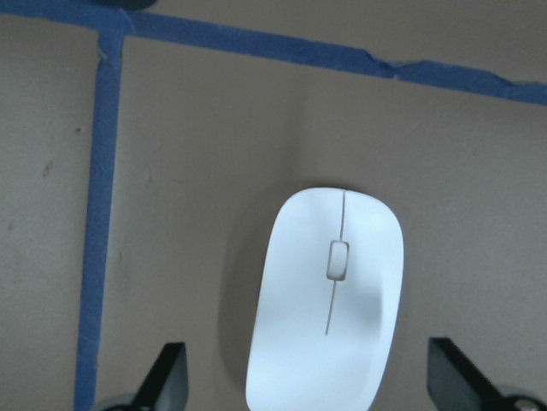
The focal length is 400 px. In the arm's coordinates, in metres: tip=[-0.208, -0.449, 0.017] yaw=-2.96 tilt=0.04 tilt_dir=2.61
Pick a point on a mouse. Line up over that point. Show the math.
Mouse: at (329, 295)
Where the gripper would land: (303, 343)
Error right in the image ≈ 0.011 m
Error up in the image ≈ 0.020 m
Image right, in the arm's axes = (cos(yaw), sin(yaw)) = (cos(-2.96), sin(-2.96)) = (-0.984, -0.181)
Image up, in the arm's axes = (-sin(yaw), cos(yaw)) = (0.181, -0.984)
Move = error right × image right + error up × image up = 0.011 × (-0.984, -0.181) + 0.020 × (0.181, -0.984) = (-0.007, -0.022) m
Goal = tip + move = (-0.208, -0.449) + (-0.007, -0.022) = (-0.215, -0.471) m
Length of the move = √((-0.007)² + (-0.022)²) = 0.023 m
Lined up already (within 0.02 m)? 0.023 ≥ 0.02, so no
